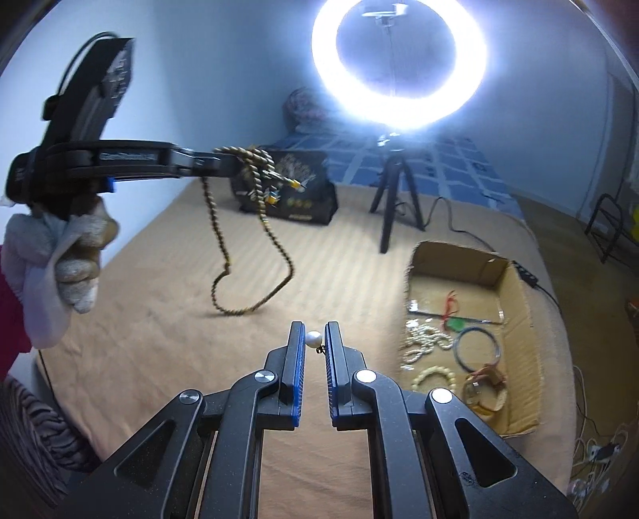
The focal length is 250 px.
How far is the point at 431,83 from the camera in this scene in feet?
0.805

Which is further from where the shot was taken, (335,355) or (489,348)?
(489,348)

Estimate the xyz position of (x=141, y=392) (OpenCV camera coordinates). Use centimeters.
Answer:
(-23.7, 17.4, 24.0)

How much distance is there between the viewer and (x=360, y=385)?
0.242 ft

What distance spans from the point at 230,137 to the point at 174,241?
1.729 ft

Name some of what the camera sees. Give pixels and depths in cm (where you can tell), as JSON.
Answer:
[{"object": "open cardboard box", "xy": [459, 256], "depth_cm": 32.1}, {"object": "wooden bead string", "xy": [255, 248]}, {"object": "tan blanket", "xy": [160, 280], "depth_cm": 39.5}, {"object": "tripod", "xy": [393, 199], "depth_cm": 39.0}, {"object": "pearl strand", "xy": [423, 339]}, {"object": "blue bangle", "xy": [477, 347]}]

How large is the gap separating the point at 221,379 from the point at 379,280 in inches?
10.43

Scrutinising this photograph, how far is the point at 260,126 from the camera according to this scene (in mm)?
938

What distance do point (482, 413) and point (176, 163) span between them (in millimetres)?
350

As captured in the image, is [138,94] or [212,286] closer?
[212,286]

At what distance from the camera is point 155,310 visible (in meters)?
0.344

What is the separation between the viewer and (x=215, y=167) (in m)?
0.155

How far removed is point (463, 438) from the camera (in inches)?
1.91

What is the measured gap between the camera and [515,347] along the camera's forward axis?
226 millimetres

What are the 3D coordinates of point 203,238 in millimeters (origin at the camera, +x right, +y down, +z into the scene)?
(-233, -56, 478)

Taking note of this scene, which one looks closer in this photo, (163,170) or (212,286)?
(163,170)

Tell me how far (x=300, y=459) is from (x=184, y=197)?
2.313 ft

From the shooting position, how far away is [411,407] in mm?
65
